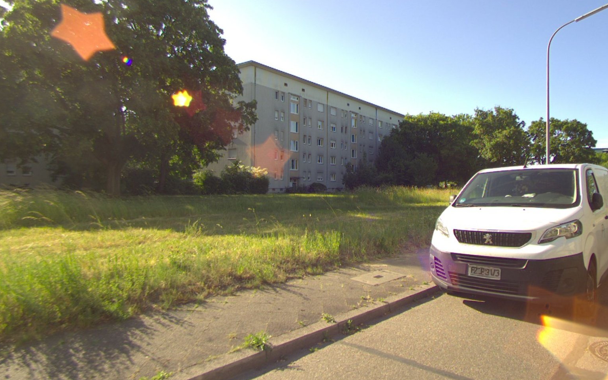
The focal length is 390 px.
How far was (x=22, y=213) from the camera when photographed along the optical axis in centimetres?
1087

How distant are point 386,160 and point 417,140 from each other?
14423mm

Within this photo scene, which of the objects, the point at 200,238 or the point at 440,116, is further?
the point at 440,116

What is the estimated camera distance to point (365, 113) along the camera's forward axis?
7296cm

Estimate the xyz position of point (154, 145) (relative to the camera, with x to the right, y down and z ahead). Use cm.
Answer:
(-769, -220, 2049)

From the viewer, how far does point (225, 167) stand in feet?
146

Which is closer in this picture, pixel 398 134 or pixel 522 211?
pixel 522 211

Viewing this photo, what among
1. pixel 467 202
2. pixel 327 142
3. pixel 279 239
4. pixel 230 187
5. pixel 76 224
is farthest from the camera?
pixel 327 142

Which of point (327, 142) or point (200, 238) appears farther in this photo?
point (327, 142)

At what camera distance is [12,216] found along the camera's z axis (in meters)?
10.6

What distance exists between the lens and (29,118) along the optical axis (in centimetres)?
1793

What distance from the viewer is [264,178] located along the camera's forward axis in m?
46.1

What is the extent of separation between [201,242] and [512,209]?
5535 mm

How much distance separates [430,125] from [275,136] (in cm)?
2636

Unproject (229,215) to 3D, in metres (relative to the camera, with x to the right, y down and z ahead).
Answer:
(-2.52, 0.84, 13.41)

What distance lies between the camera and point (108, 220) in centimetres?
1193

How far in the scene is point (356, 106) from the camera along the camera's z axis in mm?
70284

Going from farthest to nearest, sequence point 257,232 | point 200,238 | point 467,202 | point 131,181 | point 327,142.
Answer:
point 327,142 > point 131,181 > point 257,232 > point 200,238 > point 467,202

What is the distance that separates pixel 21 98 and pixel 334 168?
50019 millimetres

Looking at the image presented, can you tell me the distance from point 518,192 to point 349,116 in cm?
6430

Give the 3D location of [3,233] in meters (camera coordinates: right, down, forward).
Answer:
(-6.76, 0.93, 9.15)

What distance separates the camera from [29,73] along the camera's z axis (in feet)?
60.8

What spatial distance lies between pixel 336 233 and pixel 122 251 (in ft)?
13.7
